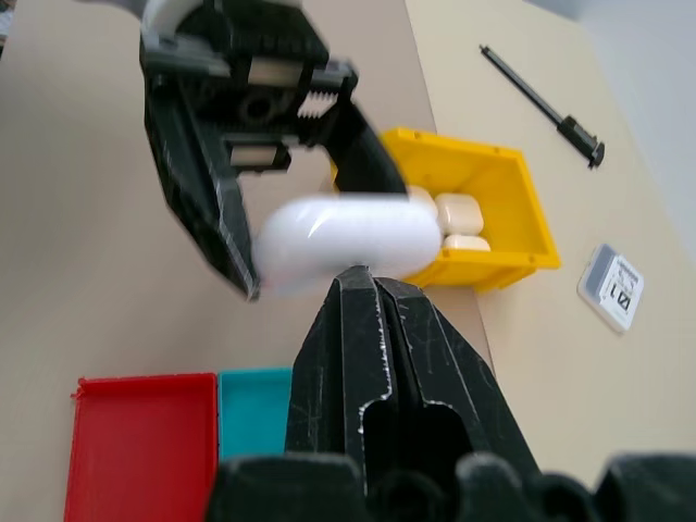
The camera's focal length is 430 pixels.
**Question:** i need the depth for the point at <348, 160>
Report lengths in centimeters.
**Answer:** approximately 17.4 centimeters

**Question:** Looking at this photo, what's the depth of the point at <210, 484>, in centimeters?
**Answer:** approximately 25.3 centimeters

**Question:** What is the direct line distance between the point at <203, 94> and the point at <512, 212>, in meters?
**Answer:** approximately 0.331 meters

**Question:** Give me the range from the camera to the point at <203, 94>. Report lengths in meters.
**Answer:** approximately 0.138 meters

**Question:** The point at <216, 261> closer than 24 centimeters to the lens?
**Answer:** yes

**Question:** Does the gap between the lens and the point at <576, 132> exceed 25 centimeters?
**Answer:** yes

